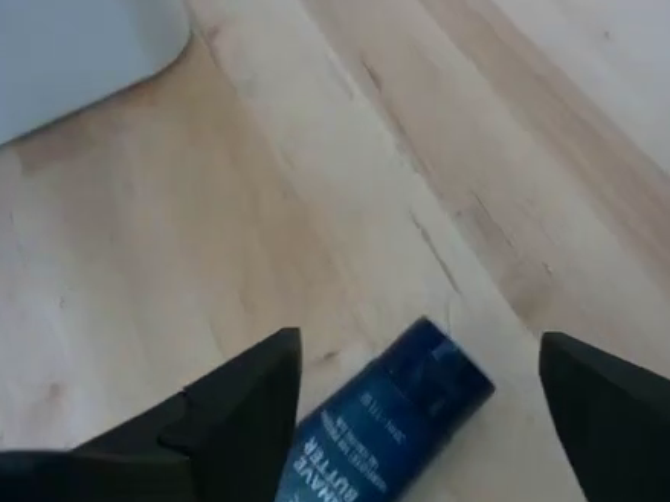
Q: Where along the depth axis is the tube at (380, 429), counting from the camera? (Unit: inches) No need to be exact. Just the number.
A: 5
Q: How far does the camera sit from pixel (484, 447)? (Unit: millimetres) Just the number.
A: 138
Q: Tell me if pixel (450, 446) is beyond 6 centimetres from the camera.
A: yes
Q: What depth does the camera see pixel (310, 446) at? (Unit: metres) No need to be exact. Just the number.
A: 0.13
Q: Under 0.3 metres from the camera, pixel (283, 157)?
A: yes
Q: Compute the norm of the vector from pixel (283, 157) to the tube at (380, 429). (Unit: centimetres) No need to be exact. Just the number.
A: 11
